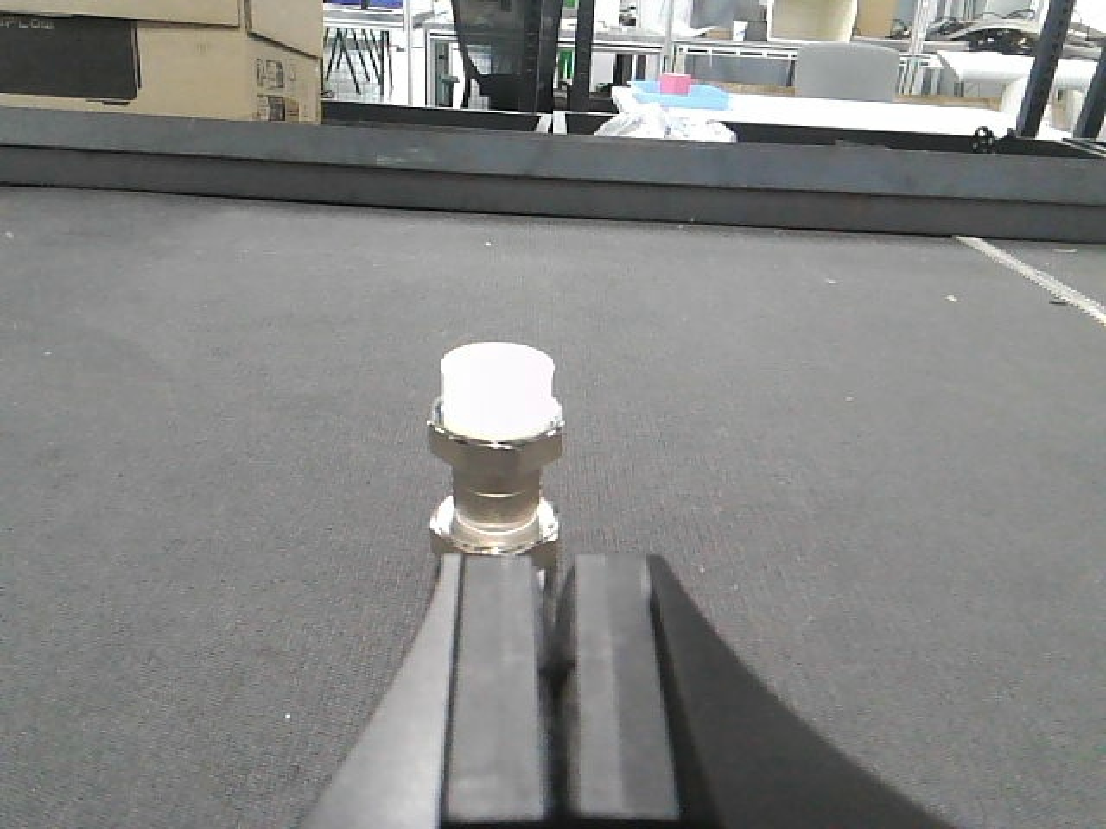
Please tell me the depth of the white cap as seen from the camera.
Answer:
From where the picture was taken, the white cap is about 271 mm away.
Estimate the white cap's real width, not how big it looks in the image.
Answer:
The estimated width of the white cap is 36 mm.
